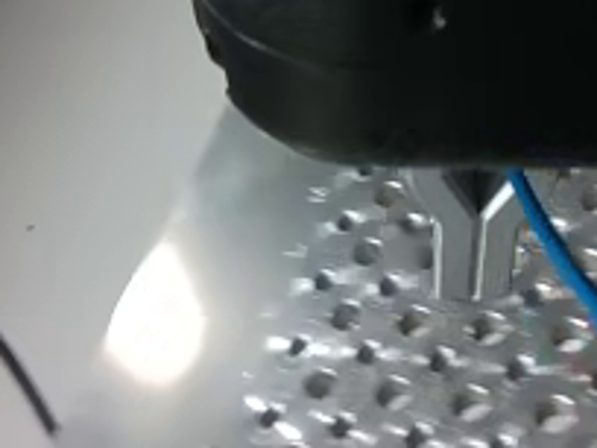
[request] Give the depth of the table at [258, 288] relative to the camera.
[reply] Depth: 0.252 m.
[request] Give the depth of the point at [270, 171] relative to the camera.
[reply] Depth: 0.279 m.
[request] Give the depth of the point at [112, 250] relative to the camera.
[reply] Depth: 0.292 m.
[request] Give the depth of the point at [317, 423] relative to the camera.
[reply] Depth: 0.219 m.
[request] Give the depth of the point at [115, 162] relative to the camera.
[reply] Depth: 0.319 m.
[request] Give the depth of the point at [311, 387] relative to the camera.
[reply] Depth: 0.226 m.
